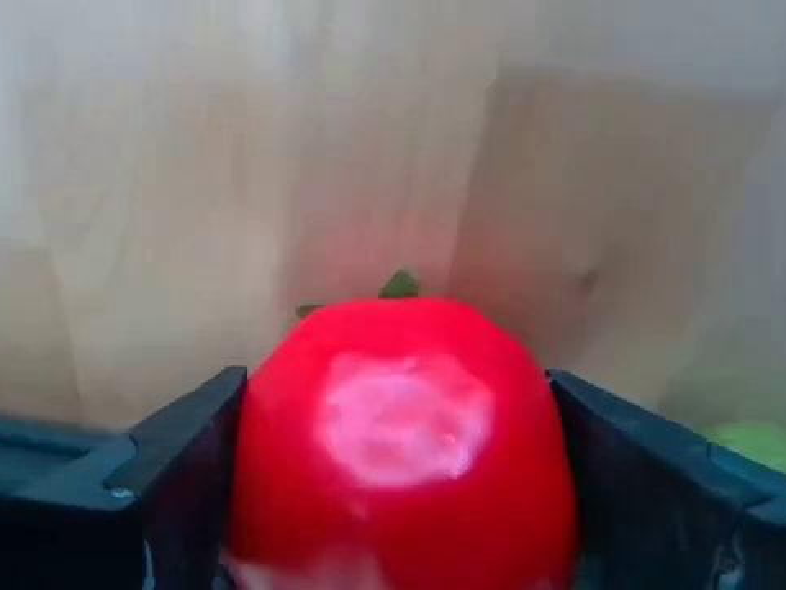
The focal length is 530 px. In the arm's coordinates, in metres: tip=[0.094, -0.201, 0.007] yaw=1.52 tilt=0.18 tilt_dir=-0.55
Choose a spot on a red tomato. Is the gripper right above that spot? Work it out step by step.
Red tomato: at (400, 443)
Going straight down, the gripper lands at: (379, 393)
Gap right in the image ~ 0.002 m
Gap up in the image ~ 0.013 m (as if seen from straight overhead; perspective puts the point's pixel below the landing spot)
Image right, in the arm's axes = (cos(yaw), sin(yaw)) = (cos(1.52), sin(1.52)) = (0.051, 0.999)
Image up, in the arm's axes = (-sin(yaw), cos(yaw)) = (-0.999, 0.051)
Move = gap right * image right + gap up * image up = 0.002 * (0.051, 0.999) + 0.013 * (-0.999, 0.051) = (-0.013, 0.003) m
New position = tip + move = (0.094, -0.201) + (-0.013, 0.003) = (0.081, -0.198) m
Distance to move = sqrt((-0.013)**2 + 0.003**2) = 0.013 m
Lined up (within 0.02 m)? 0.013 < 0.02, so yes
